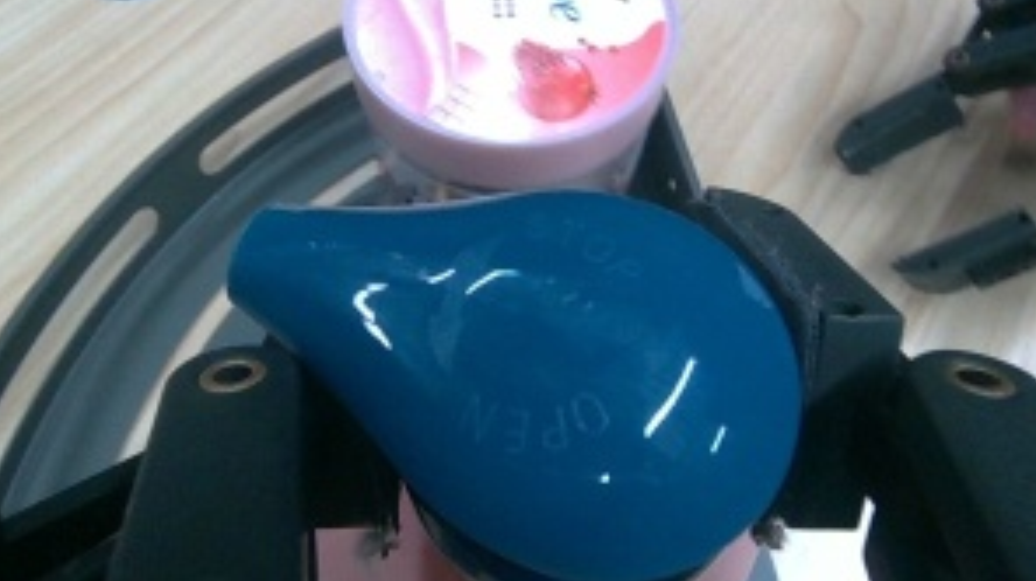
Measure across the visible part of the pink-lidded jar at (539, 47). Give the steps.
True size ≈ 9.1 cm
Endpoints: (348, 47), (673, 47)
Size in the image = 673 − 348 = 325 px
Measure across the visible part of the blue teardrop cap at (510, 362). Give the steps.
True size ≈ 3.8 cm
Endpoints: (395, 469), (670, 214)
Size in the image = √((670 − 395)² + (469 − 214)²) = 375 px
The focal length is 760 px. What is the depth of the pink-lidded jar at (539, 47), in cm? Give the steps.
Distance = focal length × true size ÷ size in the image = 760 × 9.1 ÷ 325 = 21.3 cm
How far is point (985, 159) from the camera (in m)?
0.28
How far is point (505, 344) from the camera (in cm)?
7.2
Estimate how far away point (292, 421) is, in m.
0.07
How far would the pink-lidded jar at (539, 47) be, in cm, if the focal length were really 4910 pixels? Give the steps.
Distance = focal length × true size ÷ size in the image = 4910 × 9.1 ÷ 325 = 137.5 cm
